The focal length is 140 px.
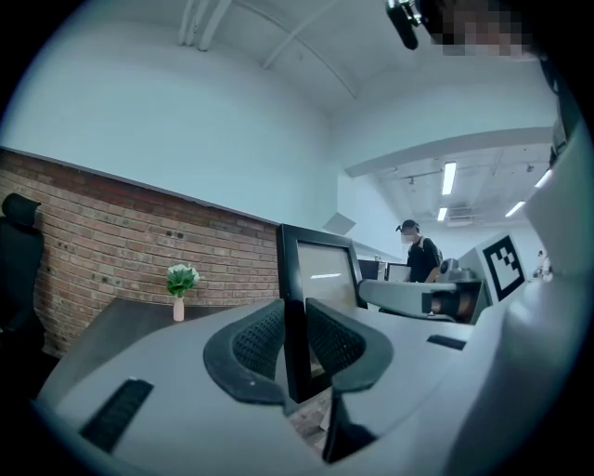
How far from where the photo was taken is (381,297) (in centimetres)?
12.0

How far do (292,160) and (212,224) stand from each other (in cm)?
85.6

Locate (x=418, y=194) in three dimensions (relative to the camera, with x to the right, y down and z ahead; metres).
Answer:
(3.141, -1.021, 2.850)

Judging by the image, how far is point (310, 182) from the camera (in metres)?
1.300

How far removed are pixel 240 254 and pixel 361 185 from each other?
210.7 centimetres

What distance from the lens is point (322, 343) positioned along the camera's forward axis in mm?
83

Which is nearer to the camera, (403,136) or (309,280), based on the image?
(309,280)

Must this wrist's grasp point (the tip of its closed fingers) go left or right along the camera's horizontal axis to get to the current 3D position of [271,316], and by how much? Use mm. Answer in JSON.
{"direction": "left", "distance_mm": 25}

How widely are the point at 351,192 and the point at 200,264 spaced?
1494 millimetres

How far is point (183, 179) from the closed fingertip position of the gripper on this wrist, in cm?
90.2

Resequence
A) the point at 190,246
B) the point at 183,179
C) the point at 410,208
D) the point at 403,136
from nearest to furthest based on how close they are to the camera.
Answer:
1. the point at 183,179
2. the point at 190,246
3. the point at 403,136
4. the point at 410,208

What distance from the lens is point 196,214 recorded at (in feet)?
2.607

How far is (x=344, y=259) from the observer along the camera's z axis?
14.8 centimetres

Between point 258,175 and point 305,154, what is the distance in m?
0.613

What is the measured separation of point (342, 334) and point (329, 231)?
4.483 feet

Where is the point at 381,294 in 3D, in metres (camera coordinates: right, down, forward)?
(0.086, 0.060, 0.121)

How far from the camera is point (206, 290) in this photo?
81.1 cm

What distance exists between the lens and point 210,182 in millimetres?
736

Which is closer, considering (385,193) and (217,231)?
(217,231)

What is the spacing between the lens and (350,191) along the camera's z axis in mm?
1382

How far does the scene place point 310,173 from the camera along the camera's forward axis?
51.34 inches

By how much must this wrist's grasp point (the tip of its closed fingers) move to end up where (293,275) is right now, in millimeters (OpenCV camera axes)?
(-10, -18, 7)

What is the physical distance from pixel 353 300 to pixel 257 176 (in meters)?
1.001

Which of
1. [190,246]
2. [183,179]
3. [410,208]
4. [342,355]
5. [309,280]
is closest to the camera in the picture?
[342,355]

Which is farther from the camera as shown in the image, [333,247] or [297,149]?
[297,149]

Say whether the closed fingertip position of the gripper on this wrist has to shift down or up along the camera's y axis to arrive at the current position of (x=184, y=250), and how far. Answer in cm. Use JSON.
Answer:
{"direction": "down", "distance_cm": 4.7}

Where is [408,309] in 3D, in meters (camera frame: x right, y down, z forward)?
(0.106, 0.070, 0.101)
